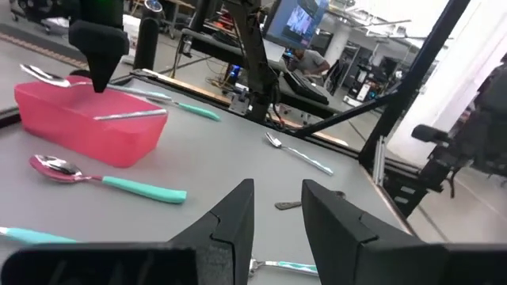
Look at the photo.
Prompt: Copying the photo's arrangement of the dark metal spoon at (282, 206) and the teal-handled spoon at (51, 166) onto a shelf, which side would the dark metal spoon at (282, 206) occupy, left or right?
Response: right

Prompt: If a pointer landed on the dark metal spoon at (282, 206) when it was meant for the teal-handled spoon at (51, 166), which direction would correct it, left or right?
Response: left

